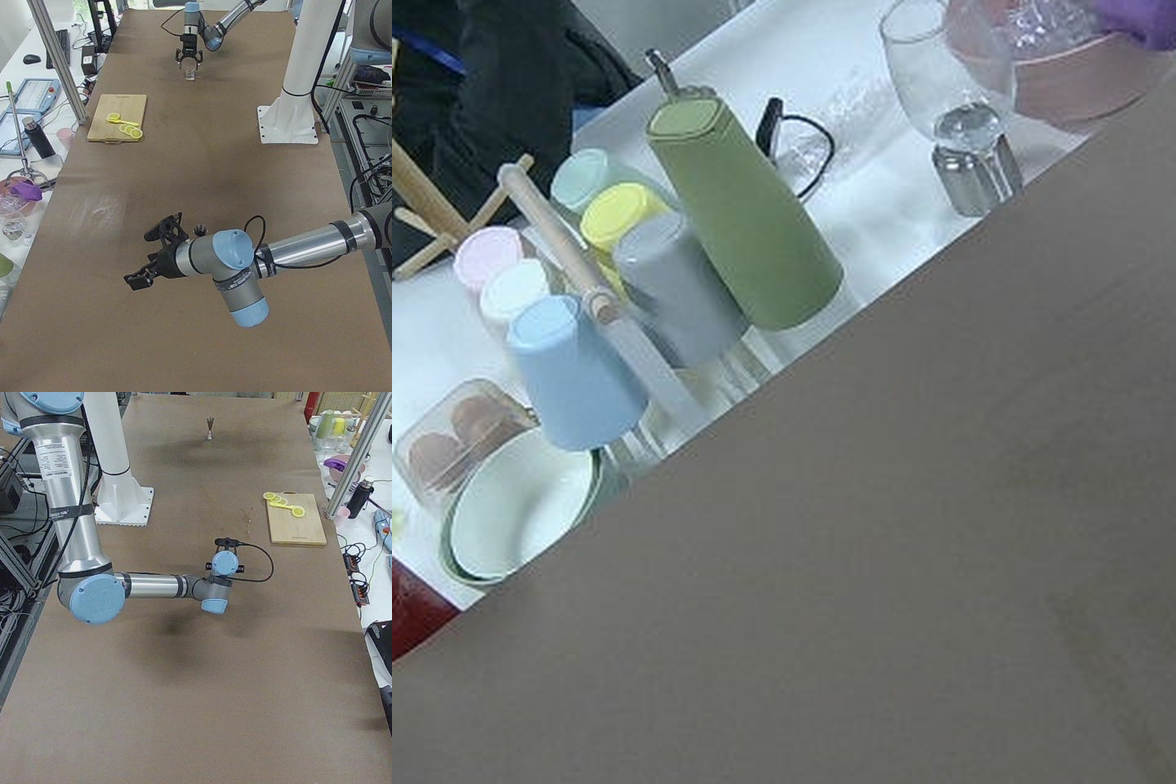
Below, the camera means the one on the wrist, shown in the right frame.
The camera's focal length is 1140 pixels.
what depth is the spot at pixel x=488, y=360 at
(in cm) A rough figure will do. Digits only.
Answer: 103
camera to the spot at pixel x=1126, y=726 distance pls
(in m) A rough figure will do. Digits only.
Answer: 0.44
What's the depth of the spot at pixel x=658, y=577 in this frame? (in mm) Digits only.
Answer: 615
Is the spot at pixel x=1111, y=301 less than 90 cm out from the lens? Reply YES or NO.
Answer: YES
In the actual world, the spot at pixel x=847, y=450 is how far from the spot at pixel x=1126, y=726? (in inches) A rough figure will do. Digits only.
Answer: 9
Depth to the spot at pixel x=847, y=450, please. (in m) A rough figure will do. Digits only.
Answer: 0.61
